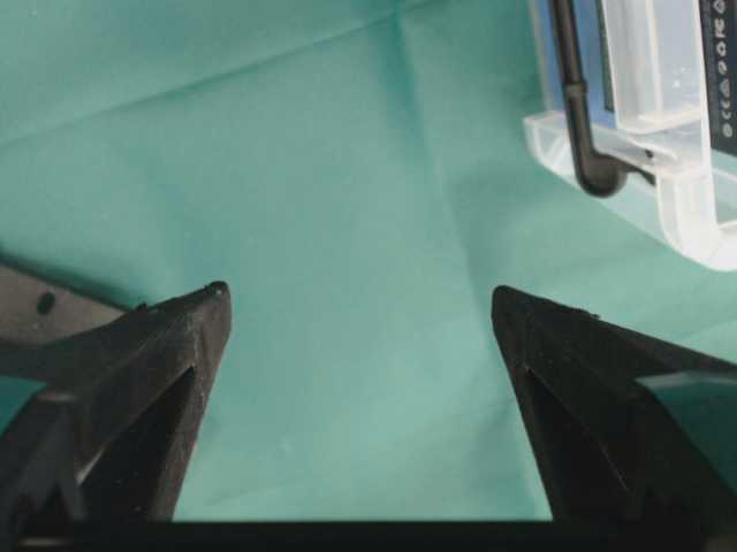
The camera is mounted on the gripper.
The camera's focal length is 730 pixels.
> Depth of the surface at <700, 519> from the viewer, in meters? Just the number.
0.087
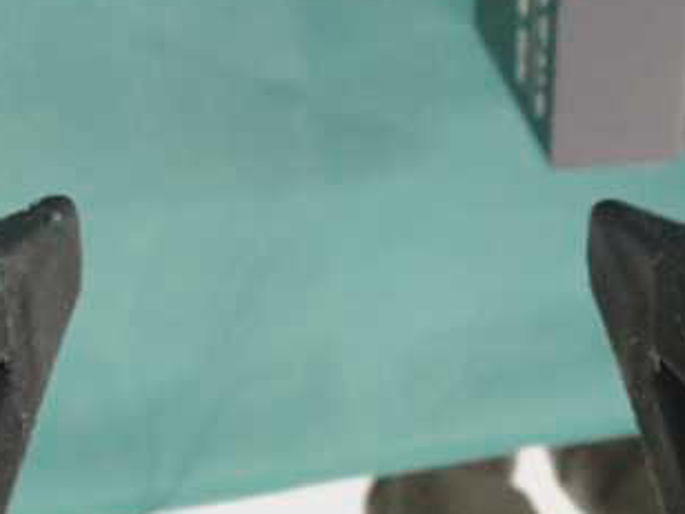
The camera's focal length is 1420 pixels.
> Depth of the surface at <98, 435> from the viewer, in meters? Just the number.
0.449
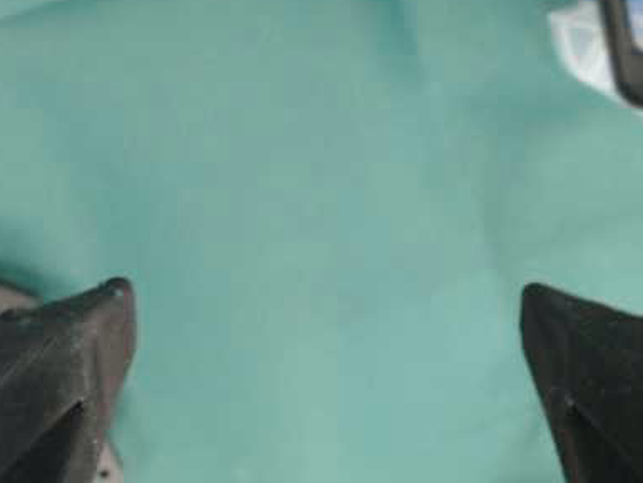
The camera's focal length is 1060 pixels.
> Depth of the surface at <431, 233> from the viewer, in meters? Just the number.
0.451
